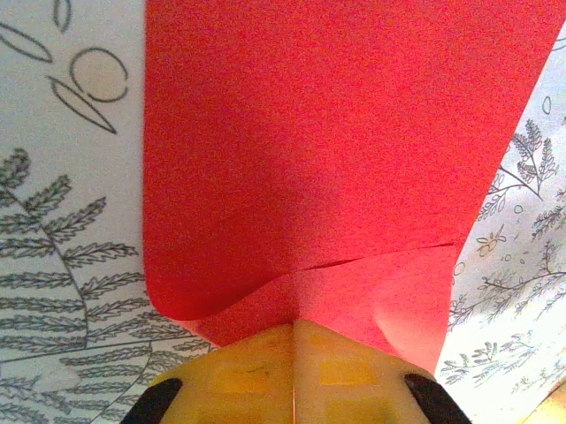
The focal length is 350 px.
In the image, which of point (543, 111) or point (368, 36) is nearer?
point (368, 36)

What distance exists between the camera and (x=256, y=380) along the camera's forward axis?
0.071 metres

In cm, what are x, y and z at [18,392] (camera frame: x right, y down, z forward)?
(-5.0, 3.4, 6.4)

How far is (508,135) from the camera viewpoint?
0.100 metres

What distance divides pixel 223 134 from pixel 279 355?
0.046 metres

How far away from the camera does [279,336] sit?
8.1 centimetres

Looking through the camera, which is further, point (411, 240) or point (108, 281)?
point (411, 240)

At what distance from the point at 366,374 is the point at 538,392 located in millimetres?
283

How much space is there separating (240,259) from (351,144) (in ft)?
0.113

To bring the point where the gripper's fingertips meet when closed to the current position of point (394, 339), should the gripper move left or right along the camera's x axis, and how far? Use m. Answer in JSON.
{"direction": "right", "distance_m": 0.035}

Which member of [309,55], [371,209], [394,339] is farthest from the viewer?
[394,339]

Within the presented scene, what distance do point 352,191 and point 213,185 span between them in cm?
3.3

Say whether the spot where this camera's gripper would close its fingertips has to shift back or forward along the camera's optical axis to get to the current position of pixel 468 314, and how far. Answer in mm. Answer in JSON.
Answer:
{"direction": "forward", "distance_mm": 48}

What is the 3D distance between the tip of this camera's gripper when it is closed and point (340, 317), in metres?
0.015

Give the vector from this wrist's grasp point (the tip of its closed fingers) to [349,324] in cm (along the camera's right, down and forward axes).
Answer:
(1.7, -0.1, 0.8)

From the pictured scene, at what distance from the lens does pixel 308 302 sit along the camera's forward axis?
0.090 metres

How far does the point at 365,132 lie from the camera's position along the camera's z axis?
0.075 metres

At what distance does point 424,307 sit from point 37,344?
0.108 metres

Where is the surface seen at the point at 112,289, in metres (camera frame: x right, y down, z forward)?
(-0.032, 0.014, 0.063)

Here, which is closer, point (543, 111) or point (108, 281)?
point (108, 281)

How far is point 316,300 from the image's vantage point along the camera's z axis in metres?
0.091

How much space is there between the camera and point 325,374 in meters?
0.071

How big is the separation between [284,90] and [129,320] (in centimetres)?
5.4

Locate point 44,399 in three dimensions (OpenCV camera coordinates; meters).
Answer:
(-0.047, 0.037, 0.067)

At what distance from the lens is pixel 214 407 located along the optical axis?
0.193 feet

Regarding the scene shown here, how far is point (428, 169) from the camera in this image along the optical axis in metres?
0.089

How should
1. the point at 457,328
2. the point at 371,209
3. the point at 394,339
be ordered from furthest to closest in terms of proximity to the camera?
the point at 457,328
the point at 394,339
the point at 371,209
